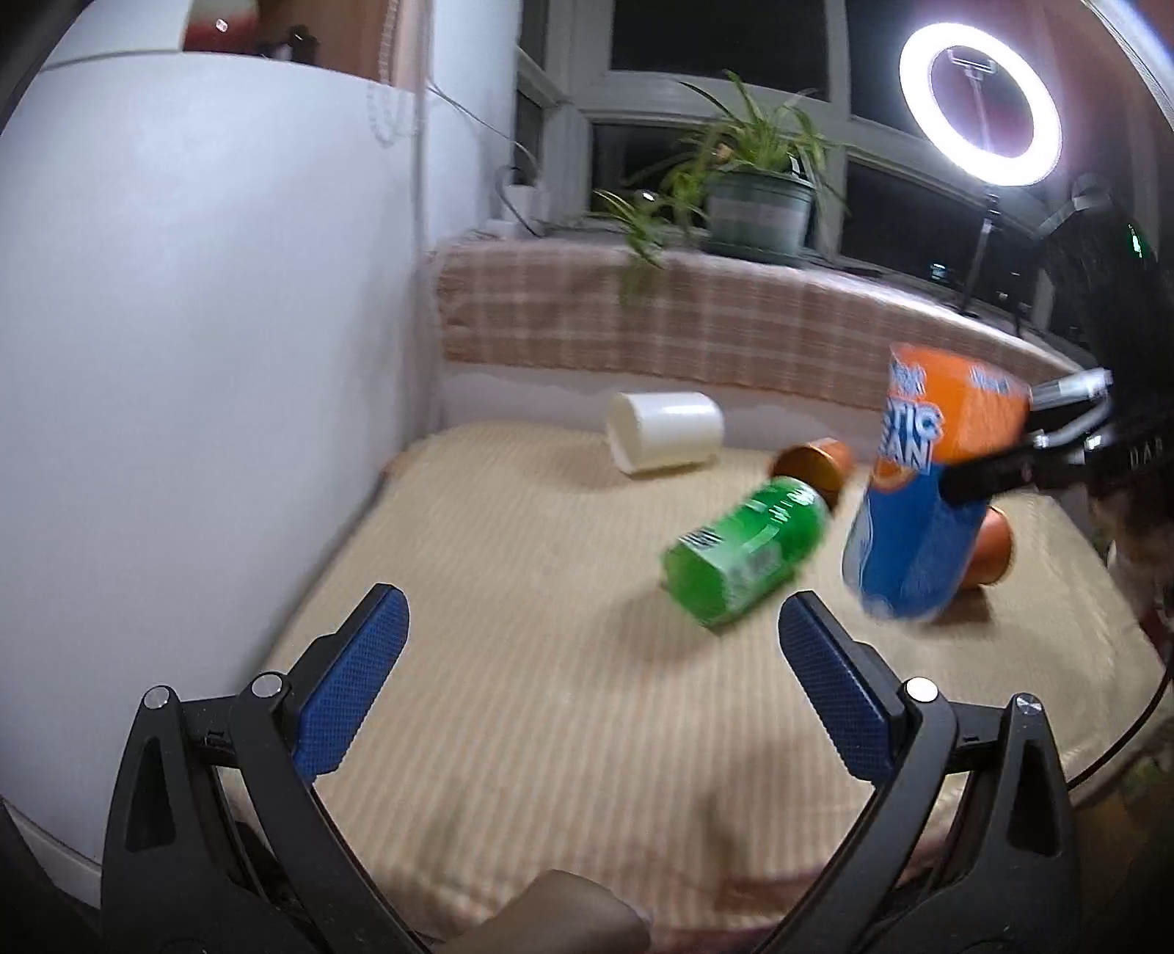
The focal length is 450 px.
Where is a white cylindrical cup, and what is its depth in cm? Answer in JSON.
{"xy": [654, 432], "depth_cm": 38.5}
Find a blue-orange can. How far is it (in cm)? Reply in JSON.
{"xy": [952, 409], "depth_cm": 13.4}
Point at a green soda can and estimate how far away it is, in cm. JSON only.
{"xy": [727, 564], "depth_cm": 24.9}
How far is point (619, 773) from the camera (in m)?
0.187
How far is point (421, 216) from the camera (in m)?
0.422
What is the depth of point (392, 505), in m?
0.369
